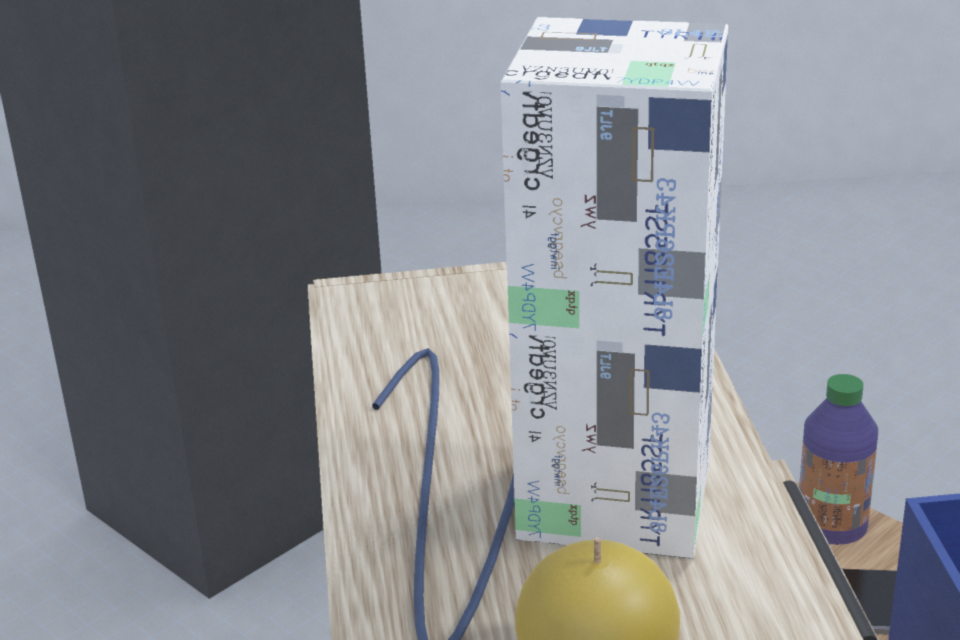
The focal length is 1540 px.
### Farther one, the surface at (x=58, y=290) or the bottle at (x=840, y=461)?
surface at (x=58, y=290)

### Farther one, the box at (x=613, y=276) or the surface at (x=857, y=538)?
surface at (x=857, y=538)

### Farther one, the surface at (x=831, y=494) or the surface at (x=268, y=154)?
surface at (x=268, y=154)

